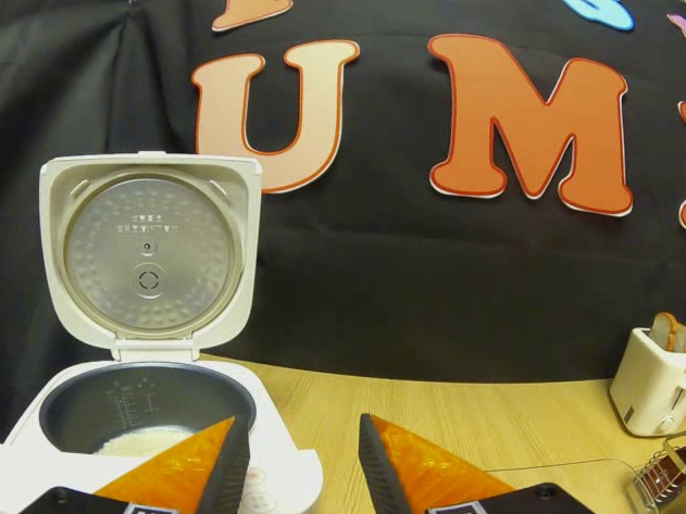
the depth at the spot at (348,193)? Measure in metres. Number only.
0.522
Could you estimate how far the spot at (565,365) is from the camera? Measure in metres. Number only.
0.528
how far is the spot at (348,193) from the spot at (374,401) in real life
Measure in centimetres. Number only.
38.8
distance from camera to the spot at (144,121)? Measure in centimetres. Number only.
65.2
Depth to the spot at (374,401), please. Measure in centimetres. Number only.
54.2
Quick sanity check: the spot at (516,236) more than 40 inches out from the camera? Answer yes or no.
no
